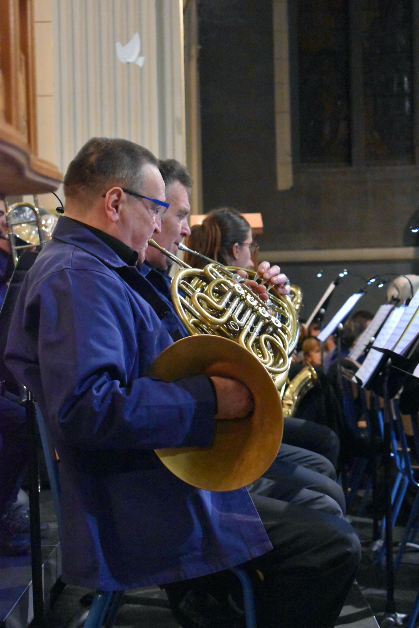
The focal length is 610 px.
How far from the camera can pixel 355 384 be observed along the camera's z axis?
3.65 metres

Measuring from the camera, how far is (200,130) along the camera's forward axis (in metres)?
9.30

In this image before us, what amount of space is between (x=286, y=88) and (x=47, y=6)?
6.31m

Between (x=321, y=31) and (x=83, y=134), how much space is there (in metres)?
7.28

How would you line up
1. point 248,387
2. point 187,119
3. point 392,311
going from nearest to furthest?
point 248,387, point 392,311, point 187,119

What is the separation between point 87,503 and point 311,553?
19.4 inches

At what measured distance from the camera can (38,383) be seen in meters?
1.19

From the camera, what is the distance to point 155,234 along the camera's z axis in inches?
80.7

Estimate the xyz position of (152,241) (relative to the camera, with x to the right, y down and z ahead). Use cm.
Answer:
(-16, -20, 168)

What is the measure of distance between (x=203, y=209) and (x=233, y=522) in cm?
824

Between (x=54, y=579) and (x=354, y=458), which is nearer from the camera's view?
(x=54, y=579)

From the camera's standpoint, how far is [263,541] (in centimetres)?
121

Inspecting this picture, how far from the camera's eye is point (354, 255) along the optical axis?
29.5ft

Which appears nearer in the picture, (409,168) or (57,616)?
(57,616)

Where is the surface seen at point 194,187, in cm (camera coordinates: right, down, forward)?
(-20, -164, 799)

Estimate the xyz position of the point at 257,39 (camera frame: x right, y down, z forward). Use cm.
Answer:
(73, -417, 933)

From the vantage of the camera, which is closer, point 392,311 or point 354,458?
point 392,311

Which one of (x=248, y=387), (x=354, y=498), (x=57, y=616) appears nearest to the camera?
(x=248, y=387)

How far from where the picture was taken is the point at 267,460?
111 cm

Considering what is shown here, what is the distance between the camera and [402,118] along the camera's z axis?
377 inches

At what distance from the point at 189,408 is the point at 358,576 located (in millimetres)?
1753

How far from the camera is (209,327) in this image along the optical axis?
1.50 metres

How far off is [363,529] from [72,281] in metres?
2.40
